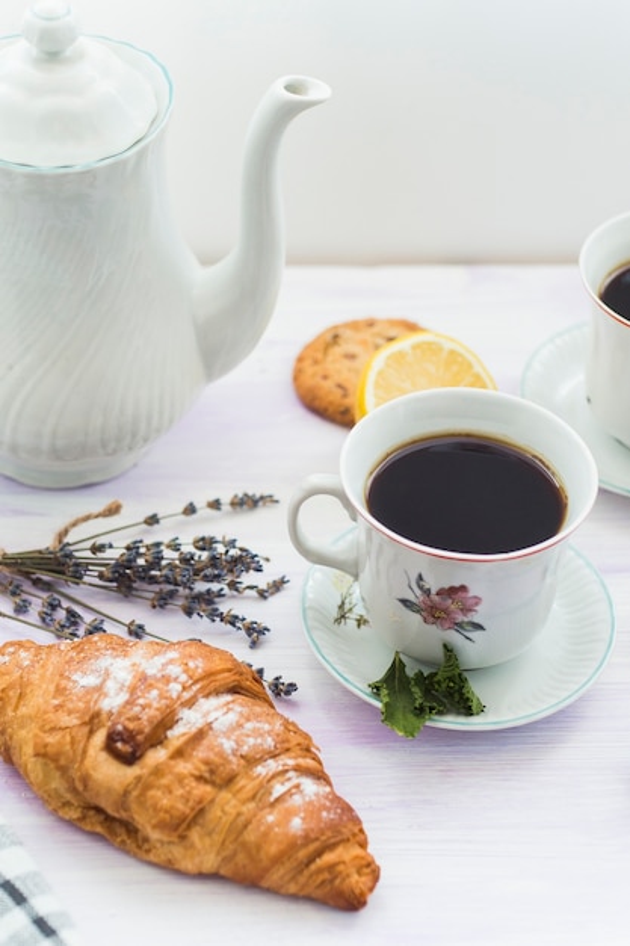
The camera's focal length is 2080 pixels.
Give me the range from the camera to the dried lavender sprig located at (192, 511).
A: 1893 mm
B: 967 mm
B
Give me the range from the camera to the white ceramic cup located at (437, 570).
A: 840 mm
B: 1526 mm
A
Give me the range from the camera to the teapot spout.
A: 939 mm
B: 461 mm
A
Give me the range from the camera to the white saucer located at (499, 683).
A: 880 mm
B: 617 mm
A
